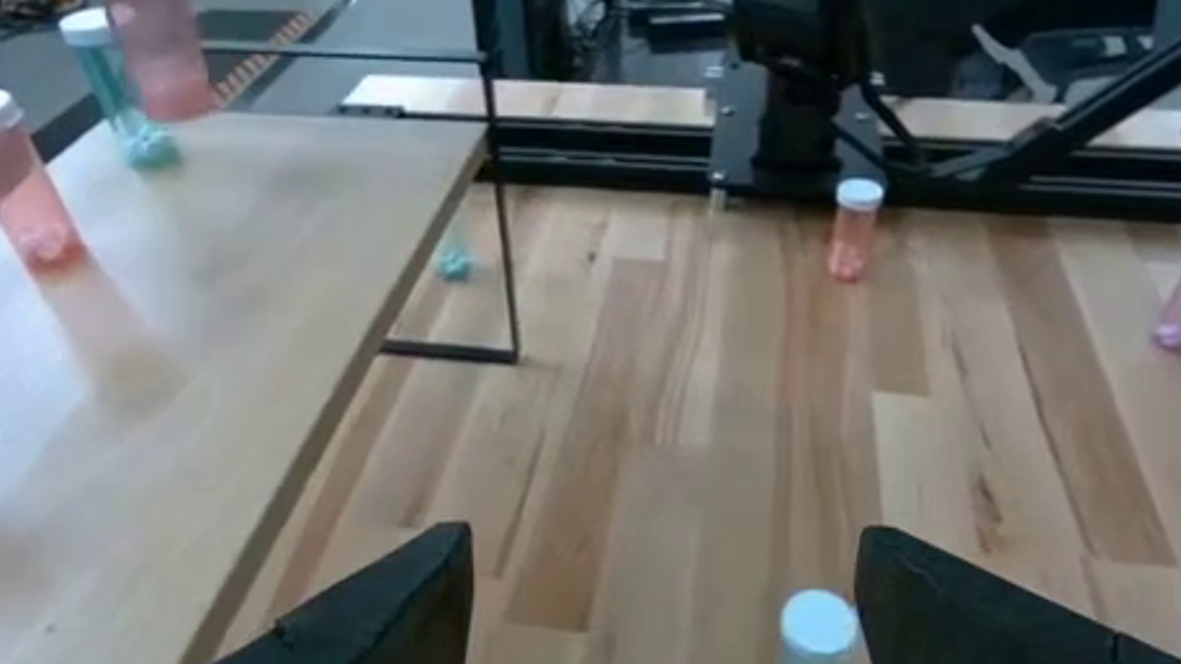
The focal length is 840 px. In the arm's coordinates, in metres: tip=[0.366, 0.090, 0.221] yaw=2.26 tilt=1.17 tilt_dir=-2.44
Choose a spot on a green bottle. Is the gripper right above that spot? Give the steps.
Green bottle: pixel (104, 73)
Going straight down, the gripper lands: below the image
Error right in the image ≈ -0.222 m
Error up in the image ≈ 0.288 m
Image right, in the arm's axes = (cos(yaw), sin(yaw)) = (cos(2.26), sin(2.26)) = (-0.636, 0.772)
Image up, in the arm's axes = (-sin(yaw), cos(yaw)) = (-0.772, -0.636)
Move = error right * image right + error up * image up = -0.222 * (-0.636, 0.772) + 0.288 * (-0.772, -0.636) = (-0.081, -0.355) m
Target = tip + move = (0.366, 0.090) + (-0.081, -0.355) = (0.285, -0.265) m
Length of the move = sqrt((-0.081)^2 + (-0.355)^2) = 0.364 m
Lined up (within 0.02 m)? 0.364 >= 0.02, so no
